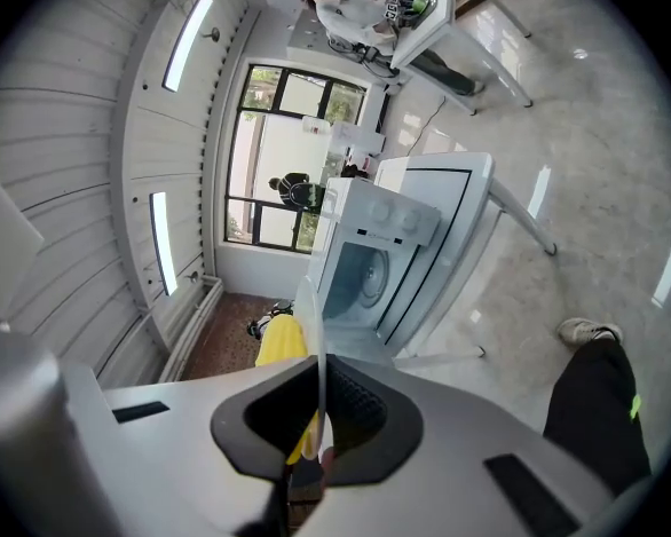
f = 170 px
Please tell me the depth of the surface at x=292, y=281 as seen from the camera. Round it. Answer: I'd say 13 feet.
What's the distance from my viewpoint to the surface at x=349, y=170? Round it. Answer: It's about 8 feet away.
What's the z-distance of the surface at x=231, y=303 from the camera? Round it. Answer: The depth is 11 feet.
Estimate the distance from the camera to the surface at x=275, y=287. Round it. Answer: About 13 feet.
